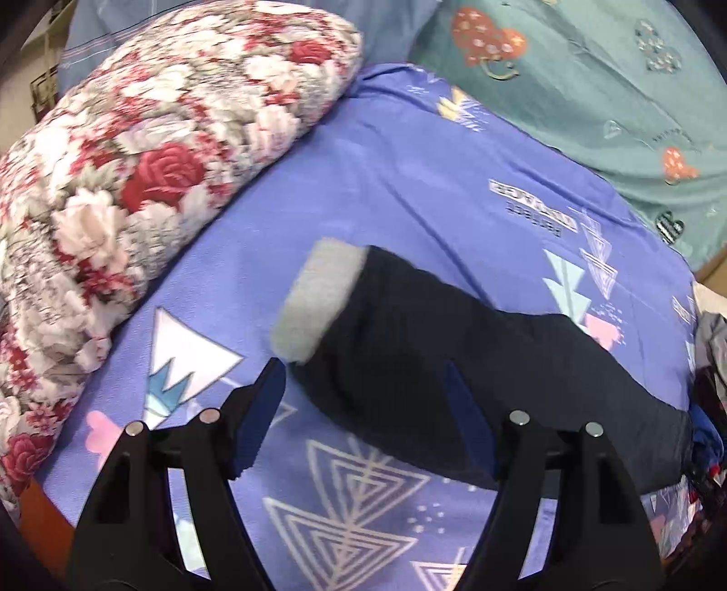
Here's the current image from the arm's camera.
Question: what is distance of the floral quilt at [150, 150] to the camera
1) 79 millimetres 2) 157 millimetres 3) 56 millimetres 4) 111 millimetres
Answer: 2)

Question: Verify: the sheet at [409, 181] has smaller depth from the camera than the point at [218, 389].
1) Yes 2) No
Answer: 2)

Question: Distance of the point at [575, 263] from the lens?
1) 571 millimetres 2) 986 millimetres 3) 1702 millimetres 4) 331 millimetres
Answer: 4)

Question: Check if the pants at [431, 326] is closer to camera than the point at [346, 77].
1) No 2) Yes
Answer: 2)

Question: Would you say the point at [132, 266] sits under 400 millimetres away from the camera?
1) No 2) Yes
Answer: 2)

